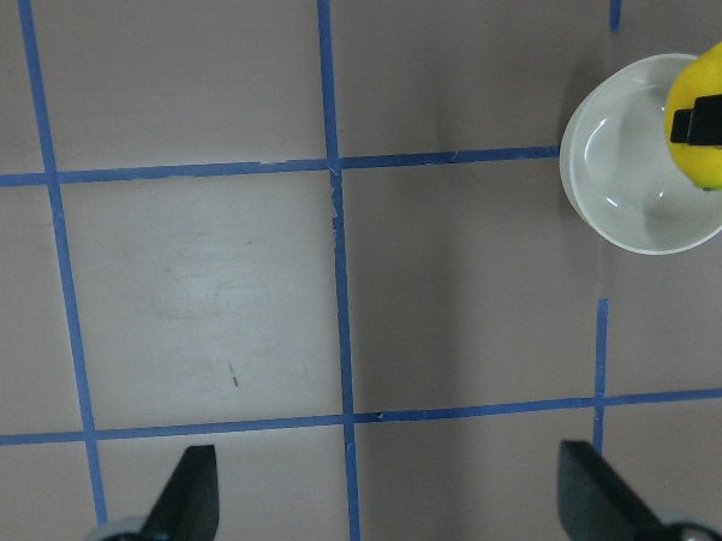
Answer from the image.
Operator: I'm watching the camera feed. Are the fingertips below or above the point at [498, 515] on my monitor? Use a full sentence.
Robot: The fingertips appear above the point at [498, 515] in the image.
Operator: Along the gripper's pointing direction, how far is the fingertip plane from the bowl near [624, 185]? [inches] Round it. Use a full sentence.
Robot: The bowl near [624, 185] lies ahead of the gripper tips, along the gripper axis, by 13 inches.
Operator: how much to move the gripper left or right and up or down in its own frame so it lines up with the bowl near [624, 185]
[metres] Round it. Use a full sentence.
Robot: The alignment correction needed for the bowl near [624, 185] in the gripper frame is 0.24 metres to the right and 0.08 metres up.
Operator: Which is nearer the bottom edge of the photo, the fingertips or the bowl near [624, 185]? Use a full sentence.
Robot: The fingertips are nearer the bottom of the photo than the bowl near [624, 185].
